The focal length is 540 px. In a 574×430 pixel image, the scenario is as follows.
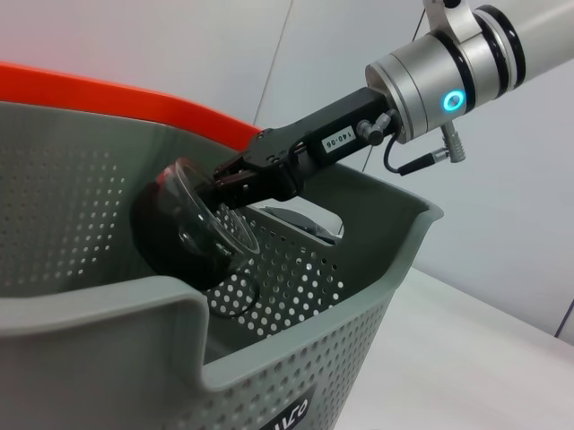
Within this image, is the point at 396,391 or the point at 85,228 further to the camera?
the point at 396,391

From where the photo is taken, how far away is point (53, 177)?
39.8cm

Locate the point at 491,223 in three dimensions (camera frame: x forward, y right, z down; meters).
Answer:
(0.883, 0.336, 0.008)

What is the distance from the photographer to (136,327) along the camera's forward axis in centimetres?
12.2

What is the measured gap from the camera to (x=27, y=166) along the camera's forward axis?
1.241 feet

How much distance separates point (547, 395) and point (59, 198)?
549 mm

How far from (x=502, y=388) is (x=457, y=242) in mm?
351

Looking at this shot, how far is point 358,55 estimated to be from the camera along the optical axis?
0.779 metres

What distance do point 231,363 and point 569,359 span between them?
0.720 metres

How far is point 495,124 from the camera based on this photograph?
865 mm

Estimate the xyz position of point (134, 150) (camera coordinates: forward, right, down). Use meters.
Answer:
(0.446, -0.119, -0.055)

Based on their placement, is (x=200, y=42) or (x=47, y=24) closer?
(x=47, y=24)

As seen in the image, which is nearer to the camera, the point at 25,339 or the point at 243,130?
the point at 25,339

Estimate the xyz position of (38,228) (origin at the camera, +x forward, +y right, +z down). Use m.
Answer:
(0.405, -0.179, 0.007)

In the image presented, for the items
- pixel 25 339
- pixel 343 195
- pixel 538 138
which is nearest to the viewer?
pixel 25 339

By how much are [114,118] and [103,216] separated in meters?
0.082

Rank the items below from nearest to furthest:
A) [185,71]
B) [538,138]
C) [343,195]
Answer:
1. [343,195]
2. [185,71]
3. [538,138]

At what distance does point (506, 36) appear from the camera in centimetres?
31.7

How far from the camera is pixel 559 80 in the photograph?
81.7 cm

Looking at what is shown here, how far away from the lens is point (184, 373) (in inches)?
5.75

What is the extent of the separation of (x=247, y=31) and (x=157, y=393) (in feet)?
1.558

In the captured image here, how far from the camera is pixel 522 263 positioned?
0.867 metres

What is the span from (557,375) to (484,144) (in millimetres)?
368
